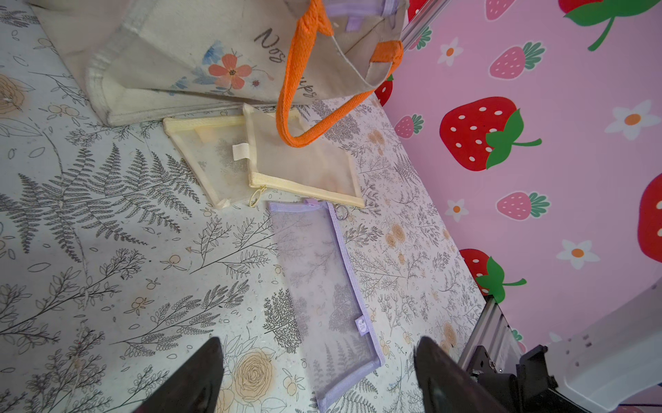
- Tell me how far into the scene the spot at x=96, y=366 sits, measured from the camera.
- 165 millimetres
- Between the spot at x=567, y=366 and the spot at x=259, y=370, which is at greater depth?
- the spot at x=567, y=366
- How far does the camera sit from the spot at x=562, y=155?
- 497 millimetres
